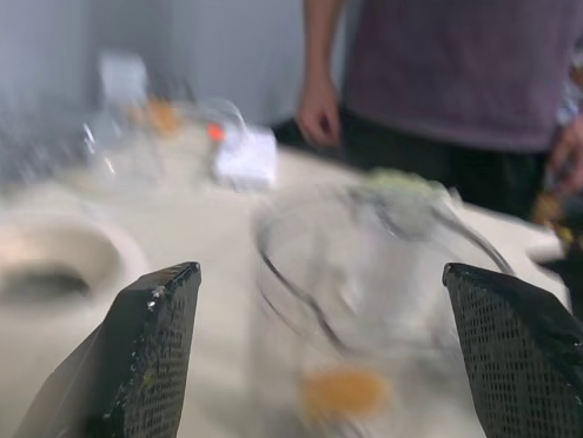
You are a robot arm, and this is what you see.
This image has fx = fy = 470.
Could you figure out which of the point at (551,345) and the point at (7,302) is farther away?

The point at (7,302)

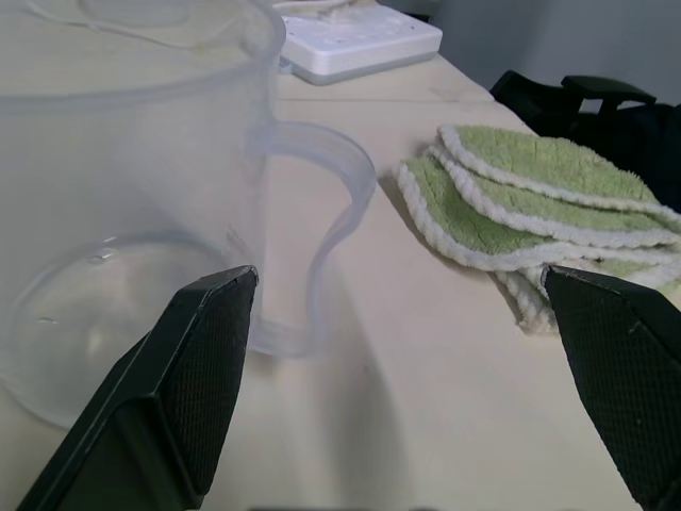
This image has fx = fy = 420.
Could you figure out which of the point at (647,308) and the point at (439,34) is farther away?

The point at (439,34)

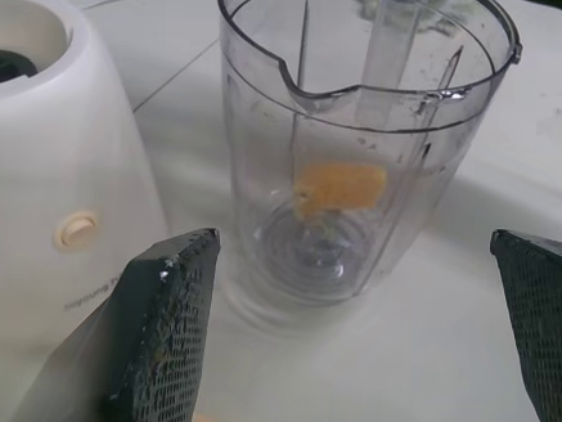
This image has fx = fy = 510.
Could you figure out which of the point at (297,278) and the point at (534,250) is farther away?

The point at (297,278)

